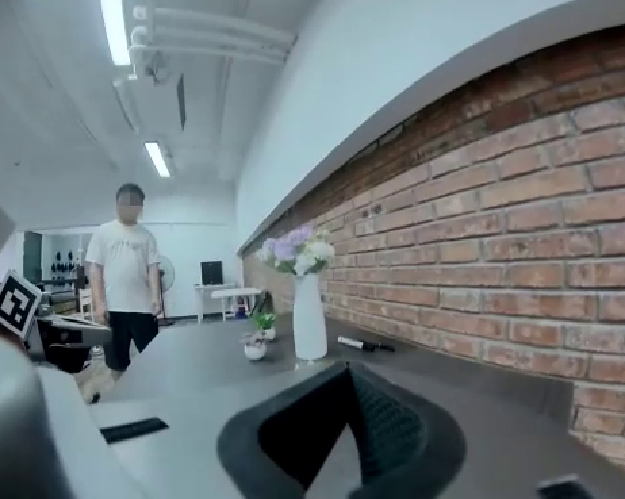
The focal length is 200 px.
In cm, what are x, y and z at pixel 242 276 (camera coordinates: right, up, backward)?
(-149.3, -56.1, -431.6)

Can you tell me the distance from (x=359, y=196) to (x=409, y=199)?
0.823ft

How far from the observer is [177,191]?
408.6 cm

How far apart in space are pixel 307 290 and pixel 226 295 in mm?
2140

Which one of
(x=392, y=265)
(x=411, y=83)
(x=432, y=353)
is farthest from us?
(x=392, y=265)

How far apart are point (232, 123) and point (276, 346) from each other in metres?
2.943

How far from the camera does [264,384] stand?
1.316 feet

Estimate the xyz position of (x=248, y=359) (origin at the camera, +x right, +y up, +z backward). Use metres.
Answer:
(-0.196, -0.313, -0.547)

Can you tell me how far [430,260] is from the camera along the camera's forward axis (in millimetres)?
485

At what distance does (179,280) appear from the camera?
394.1 centimetres

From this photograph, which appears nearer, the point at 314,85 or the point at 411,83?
the point at 411,83

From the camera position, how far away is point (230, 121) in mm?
2486

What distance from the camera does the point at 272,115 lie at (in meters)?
1.583

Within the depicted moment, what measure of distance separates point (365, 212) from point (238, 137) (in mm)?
2917

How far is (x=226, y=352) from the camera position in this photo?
604 millimetres

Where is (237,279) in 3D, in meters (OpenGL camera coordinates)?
(-1.628, -0.623, -4.350)

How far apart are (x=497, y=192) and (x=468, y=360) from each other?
39.9 centimetres

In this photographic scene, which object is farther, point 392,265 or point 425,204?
point 392,265

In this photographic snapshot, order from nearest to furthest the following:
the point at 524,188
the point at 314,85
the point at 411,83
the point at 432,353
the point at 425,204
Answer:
the point at 524,188 < the point at 411,83 < the point at 432,353 < the point at 425,204 < the point at 314,85

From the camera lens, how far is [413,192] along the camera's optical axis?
540 mm

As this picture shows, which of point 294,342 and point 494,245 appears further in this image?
point 294,342

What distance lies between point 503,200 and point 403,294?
37.4 centimetres

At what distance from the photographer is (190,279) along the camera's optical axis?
13.201 ft
